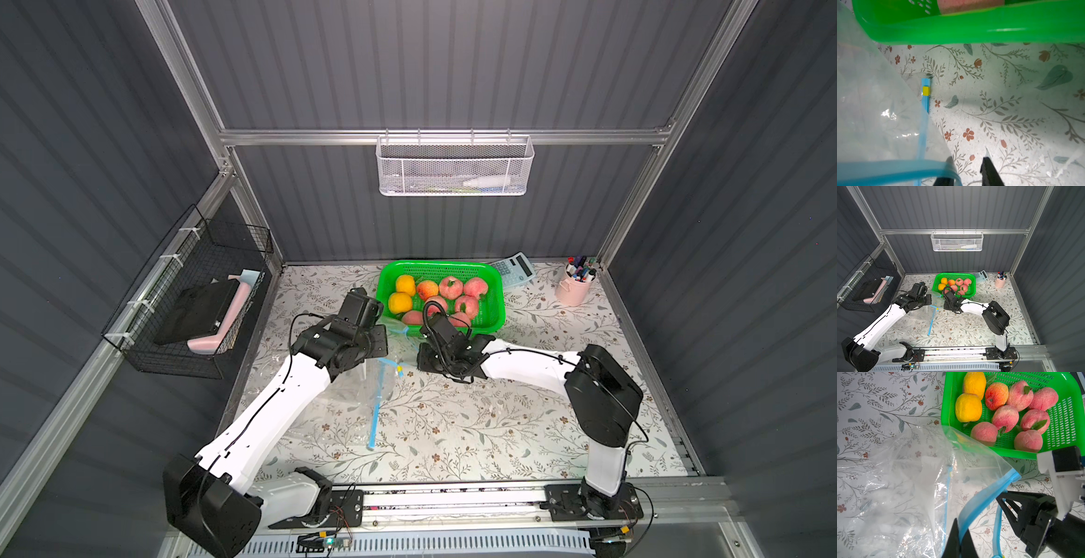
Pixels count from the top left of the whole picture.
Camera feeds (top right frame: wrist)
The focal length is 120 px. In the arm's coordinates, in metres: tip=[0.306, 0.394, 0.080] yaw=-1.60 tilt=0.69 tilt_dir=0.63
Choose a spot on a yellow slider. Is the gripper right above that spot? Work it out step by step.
Yellow slider: at (926, 91)
Going straight down, the gripper lands at: (994, 140)
Offset right in the image ≈ -0.110 m
Offset up in the image ≈ 0.062 m
Image right, in the arm's axes = (cos(yaw), sin(yaw)) = (cos(-1.60), sin(-1.60)) = (-0.029, -1.000)
Image up, in the arm's axes = (-sin(yaw), cos(yaw)) = (1.000, -0.029)
Move = offset right × image right + offset up × image up = -0.110 × (-0.029, -1.000) + 0.062 × (1.000, -0.029) = (0.065, 0.108) m
New position = tip + move = (0.306, 0.394) + (0.065, 0.108) = (0.371, 0.502) m
Distance to move = √(0.065² + 0.108²) = 0.126 m
Lined up (within 0.02 m)? 0.126 ≥ 0.02, so no
